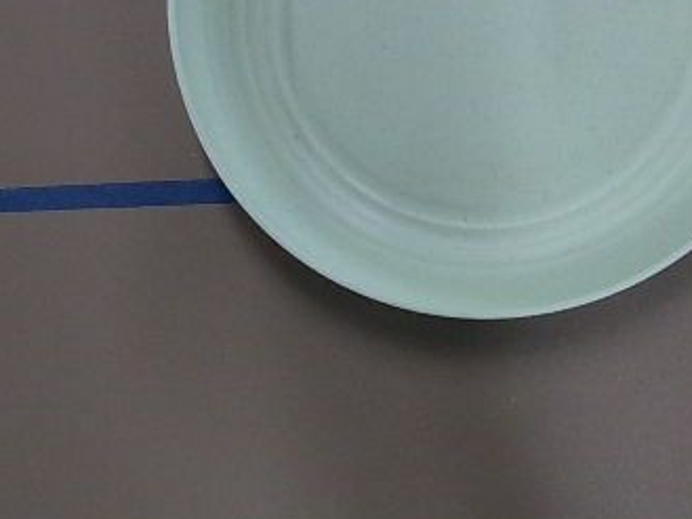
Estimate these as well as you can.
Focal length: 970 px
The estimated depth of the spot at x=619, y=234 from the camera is 35.4 cm.
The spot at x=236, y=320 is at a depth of 39.4 cm.
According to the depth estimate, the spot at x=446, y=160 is 37.1 cm from the camera.
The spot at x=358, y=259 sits 36.3 cm from the camera.
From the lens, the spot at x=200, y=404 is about 39.9 cm away.
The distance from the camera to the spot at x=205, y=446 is 39.9 cm.
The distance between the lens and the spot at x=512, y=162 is 36.7 cm.
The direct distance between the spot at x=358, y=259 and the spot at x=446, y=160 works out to 5.2 cm.
